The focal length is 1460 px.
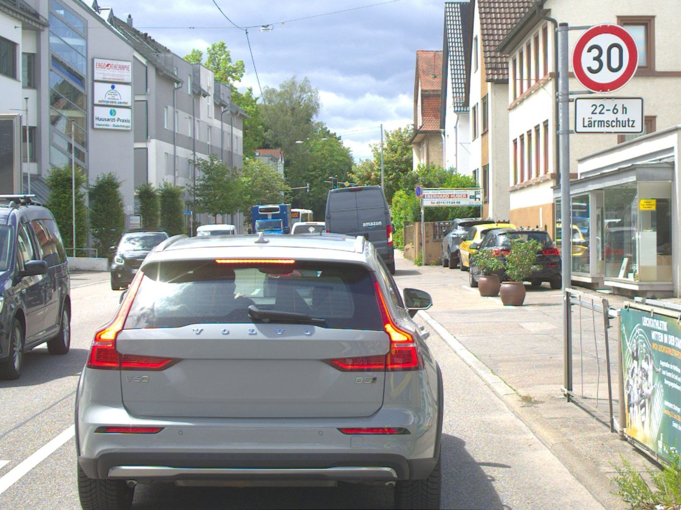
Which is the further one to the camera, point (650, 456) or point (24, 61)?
point (24, 61)

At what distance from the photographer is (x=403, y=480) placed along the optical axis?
658 cm

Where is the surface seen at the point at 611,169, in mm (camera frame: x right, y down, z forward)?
(6431, -2020, 34576)

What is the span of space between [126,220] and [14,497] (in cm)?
5503

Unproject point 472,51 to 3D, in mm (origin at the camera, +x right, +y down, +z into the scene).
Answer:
(6830, -10517, 75520)

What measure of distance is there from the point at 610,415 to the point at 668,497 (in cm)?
309

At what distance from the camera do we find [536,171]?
47.5 meters

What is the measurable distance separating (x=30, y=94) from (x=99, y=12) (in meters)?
6.64

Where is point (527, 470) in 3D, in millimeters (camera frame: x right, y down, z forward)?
(1199, 1375, 9343)

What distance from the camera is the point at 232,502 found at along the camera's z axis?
7.38 meters

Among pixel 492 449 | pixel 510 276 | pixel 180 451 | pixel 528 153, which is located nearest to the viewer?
pixel 180 451

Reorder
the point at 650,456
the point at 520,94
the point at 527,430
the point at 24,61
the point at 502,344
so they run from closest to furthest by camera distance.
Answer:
the point at 650,456 → the point at 527,430 → the point at 502,344 → the point at 520,94 → the point at 24,61

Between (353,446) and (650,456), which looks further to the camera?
(650,456)

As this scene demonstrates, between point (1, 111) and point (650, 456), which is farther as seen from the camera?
point (1, 111)

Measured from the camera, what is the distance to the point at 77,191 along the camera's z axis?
56332 mm

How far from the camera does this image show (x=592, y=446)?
10.1 m

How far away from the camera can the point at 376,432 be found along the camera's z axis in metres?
6.63

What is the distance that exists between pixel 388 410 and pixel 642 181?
69.6 ft

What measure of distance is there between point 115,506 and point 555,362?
9.75m

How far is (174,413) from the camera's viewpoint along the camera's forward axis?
6.63 meters

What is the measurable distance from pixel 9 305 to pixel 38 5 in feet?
172

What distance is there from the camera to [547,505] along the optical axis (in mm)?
8174

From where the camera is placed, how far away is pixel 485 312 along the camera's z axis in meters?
26.0
